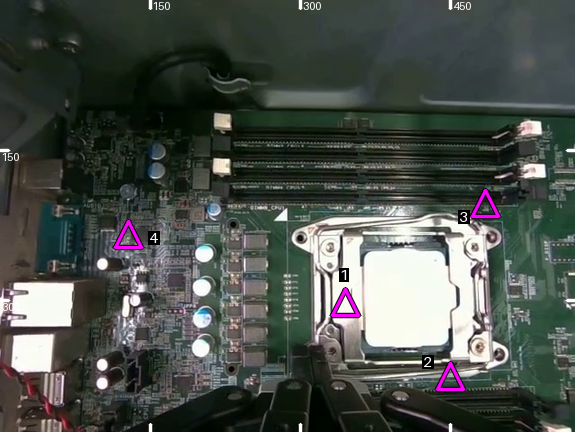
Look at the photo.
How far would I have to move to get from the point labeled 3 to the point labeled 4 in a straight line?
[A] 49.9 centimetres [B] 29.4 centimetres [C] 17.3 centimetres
[C]
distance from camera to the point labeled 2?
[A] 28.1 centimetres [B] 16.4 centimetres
[B]
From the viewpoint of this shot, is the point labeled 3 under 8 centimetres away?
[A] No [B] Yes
[A]
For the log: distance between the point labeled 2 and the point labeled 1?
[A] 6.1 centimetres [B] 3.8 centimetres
[A]
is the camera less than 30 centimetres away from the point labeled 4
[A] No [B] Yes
[B]
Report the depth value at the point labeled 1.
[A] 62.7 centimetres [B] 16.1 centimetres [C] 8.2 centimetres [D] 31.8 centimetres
[B]
